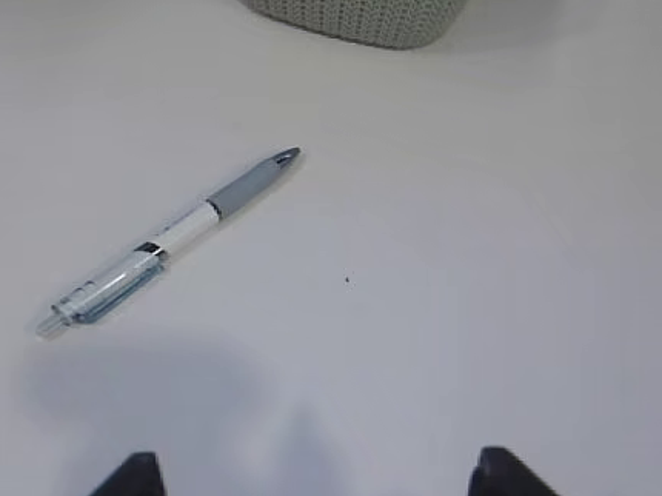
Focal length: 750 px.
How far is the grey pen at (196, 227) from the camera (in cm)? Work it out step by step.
Physical span ≈ 14.4 cm
Edge pixels: (41, 336), (296, 158)
Span in pixels = √((296 − 41)² + (336 − 158)²) = 311 px
Distance from the camera = focal length × physical span ÷ span in pixels = 750 × 14.4 ÷ 311 = 34.7 cm
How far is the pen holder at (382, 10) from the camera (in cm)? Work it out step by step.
Physical span ≈ 10.8 cm
Edge pixels: (256, 10), (461, 10)
Span in pixels = 461 − 256 = 205 px
Distance from the camera = focal length × physical span ÷ span in pixels = 750 × 10.8 ÷ 205 = 39.5 cm
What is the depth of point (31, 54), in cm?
38.7
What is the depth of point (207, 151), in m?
0.37
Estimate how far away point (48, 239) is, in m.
0.34
